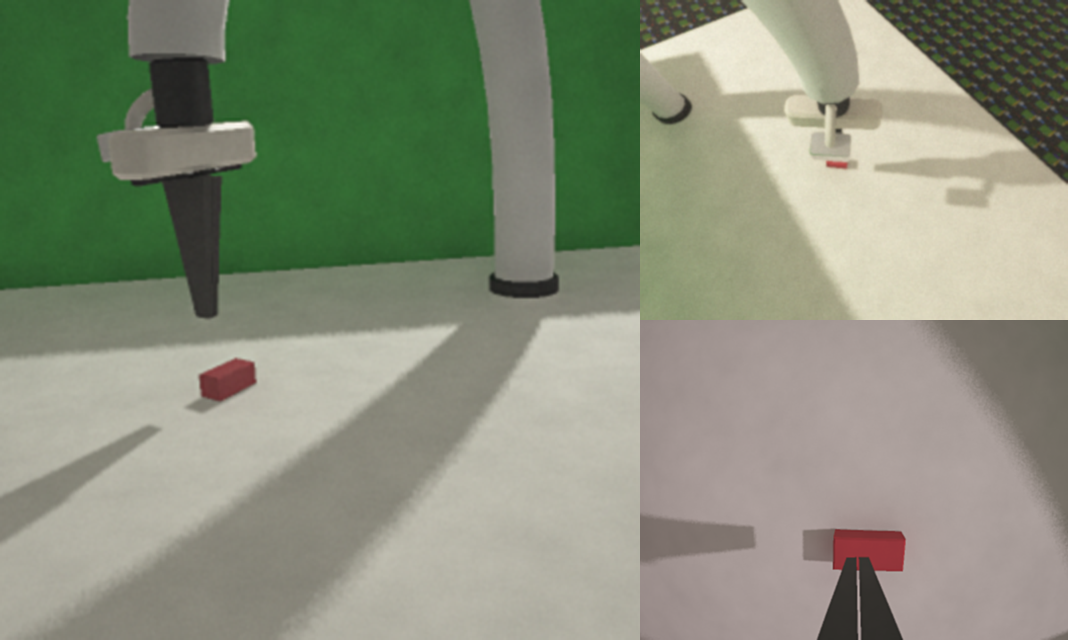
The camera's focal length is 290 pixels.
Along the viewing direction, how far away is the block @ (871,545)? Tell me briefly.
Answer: Maybe 194 mm.
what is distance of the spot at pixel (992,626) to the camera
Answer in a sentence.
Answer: It's roughly 226 mm from the lens.
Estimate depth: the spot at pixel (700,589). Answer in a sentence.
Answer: That's 222 mm.
